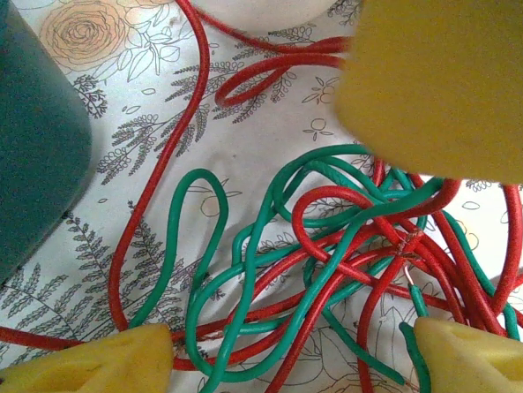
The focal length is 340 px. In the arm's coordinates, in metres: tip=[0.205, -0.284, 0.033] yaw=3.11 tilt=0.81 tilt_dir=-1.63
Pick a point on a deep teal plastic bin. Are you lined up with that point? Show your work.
Deep teal plastic bin: at (46, 147)
Going straight down, the gripper lands at: (291, 338)
Gap right in the image: about -0.071 m
Gap up in the image: about 0.052 m
Image right, in the arm's axes = (cos(yaw), sin(yaw)) = (cos(3.11), sin(3.11)) = (-1.000, 0.032)
Image up, in the arm's axes = (-sin(yaw), cos(yaw)) = (-0.032, -1.000)
Move = gap right * image right + gap up * image up = -0.071 * (-1.000, 0.032) + 0.052 * (-0.032, -1.000) = (0.069, -0.054) m
New position = tip + move = (0.205, -0.284) + (0.069, -0.054) = (0.274, -0.338) m
Length of the move = sqrt(0.069^2 + (-0.054)^2) = 0.088 m
Lined up (within 0.02 m)? 0.088 >= 0.02, so no
